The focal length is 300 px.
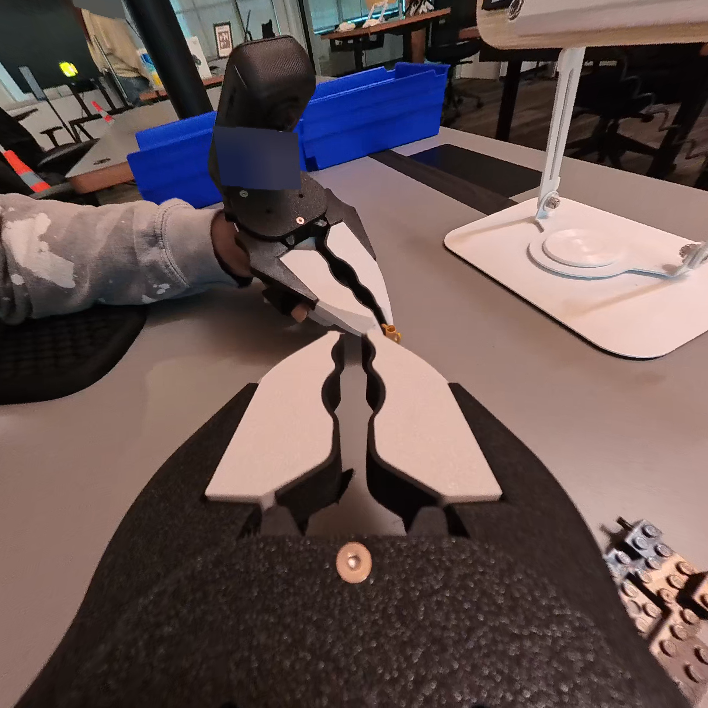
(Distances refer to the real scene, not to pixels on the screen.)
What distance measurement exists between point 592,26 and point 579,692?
0.31 meters

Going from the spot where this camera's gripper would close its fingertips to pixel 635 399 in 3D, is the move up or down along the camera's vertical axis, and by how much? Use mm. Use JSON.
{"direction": "down", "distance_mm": 37}

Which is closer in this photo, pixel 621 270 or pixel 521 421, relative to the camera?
pixel 521 421

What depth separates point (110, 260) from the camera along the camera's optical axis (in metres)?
0.28

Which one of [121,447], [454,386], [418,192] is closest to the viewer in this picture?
[454,386]

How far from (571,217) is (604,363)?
20.1 centimetres

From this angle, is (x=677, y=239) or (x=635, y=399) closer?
(x=635, y=399)

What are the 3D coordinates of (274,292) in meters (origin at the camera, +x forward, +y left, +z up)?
(0.224, 0.060, 0.047)

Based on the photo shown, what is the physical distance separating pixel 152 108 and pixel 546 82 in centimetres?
468.4

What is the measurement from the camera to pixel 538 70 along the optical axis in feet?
13.00

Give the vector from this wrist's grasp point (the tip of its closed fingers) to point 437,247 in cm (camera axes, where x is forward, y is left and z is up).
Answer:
(19.0, -9.4, 11.1)

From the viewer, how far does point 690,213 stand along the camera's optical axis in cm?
30.4

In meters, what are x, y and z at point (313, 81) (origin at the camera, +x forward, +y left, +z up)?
(0.154, 0.021, 0.142)

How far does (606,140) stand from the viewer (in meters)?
1.72

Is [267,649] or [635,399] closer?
[267,649]

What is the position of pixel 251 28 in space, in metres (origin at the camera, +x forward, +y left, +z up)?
(4.711, 1.623, 5.167)

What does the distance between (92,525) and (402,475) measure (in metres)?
0.23

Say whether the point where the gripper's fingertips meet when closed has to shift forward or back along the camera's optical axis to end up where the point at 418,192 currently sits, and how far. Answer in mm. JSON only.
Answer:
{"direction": "forward", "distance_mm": 295}

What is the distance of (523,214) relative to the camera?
13.60 inches

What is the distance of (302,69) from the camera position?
0.487ft

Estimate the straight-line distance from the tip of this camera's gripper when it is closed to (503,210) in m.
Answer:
0.33

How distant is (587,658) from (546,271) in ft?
0.98

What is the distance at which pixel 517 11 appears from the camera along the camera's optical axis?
0.695 feet

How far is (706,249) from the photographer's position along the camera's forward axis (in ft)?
0.72

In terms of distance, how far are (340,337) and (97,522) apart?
0.20m

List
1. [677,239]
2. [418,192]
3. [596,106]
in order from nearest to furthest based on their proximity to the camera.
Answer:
1. [677,239]
2. [418,192]
3. [596,106]

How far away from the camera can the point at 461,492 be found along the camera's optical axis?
0.211 ft
